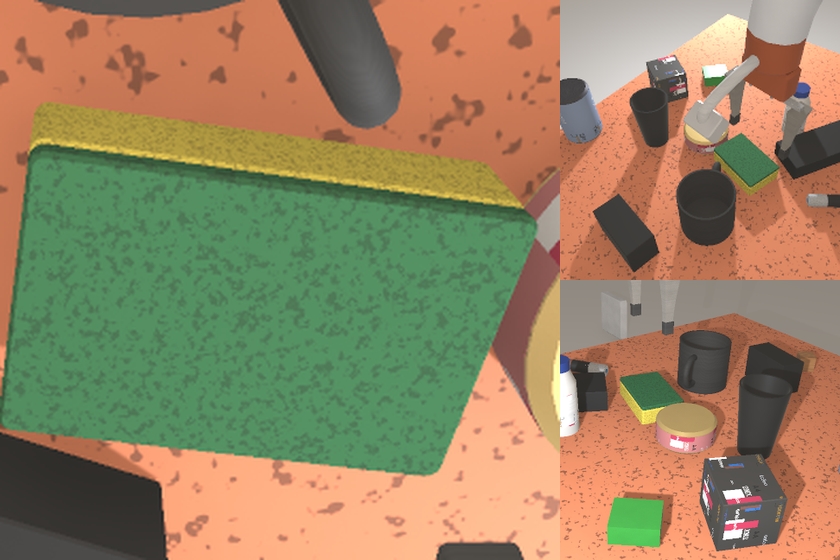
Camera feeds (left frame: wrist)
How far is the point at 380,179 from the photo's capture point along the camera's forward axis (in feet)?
0.71

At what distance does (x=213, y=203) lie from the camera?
0.20m

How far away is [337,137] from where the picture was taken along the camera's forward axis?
0.23m

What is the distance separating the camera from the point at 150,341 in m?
0.22

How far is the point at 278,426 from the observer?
9.11 inches

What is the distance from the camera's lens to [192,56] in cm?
22.1
